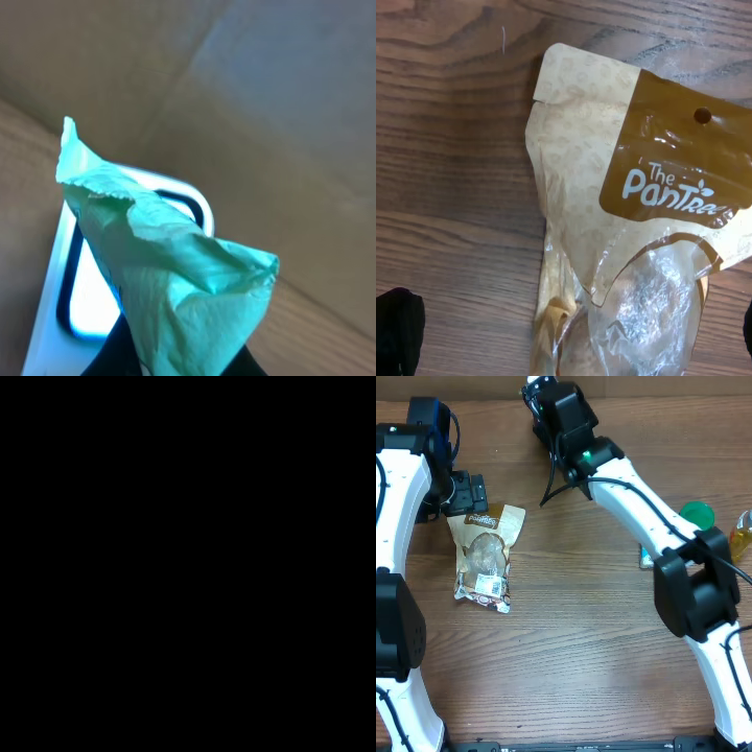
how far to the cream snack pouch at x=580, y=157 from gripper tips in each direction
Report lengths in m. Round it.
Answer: right by 0.00 m, up by 0.02 m, forward by 0.07 m
